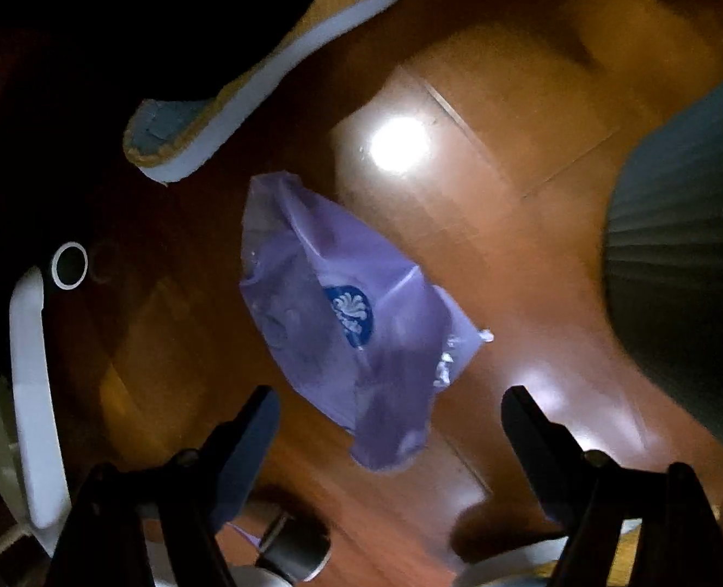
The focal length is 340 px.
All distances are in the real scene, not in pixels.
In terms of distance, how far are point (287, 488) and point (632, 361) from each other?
25.8cm

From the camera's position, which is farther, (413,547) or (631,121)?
(413,547)

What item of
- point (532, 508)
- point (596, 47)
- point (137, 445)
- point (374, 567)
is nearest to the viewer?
point (596, 47)

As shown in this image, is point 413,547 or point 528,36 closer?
point 528,36

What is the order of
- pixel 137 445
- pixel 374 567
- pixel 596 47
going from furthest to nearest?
pixel 137 445 → pixel 374 567 → pixel 596 47

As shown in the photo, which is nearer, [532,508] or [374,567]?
[532,508]

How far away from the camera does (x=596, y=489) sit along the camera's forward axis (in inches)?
2.04

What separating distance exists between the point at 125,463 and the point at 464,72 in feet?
1.58

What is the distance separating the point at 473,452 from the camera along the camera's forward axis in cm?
18.5

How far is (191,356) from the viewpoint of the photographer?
222 mm

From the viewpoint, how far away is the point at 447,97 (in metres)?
0.16

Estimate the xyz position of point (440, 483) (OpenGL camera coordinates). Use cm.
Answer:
(5.0, -12.7, -19.3)

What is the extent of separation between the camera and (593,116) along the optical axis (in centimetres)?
14.3

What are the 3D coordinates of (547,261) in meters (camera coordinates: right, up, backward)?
(0.102, 0.018, -0.164)

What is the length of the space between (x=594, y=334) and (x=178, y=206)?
0.28 m

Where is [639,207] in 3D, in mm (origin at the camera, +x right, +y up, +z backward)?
(135, 44, -118)

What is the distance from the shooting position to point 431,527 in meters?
0.20

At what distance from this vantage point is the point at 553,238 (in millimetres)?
162

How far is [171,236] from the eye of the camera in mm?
212

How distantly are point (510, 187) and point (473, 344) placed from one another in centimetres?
8.9

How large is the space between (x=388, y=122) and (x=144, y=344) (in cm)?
24.6

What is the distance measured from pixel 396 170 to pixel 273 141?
79 mm

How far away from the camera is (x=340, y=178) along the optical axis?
0.18 metres
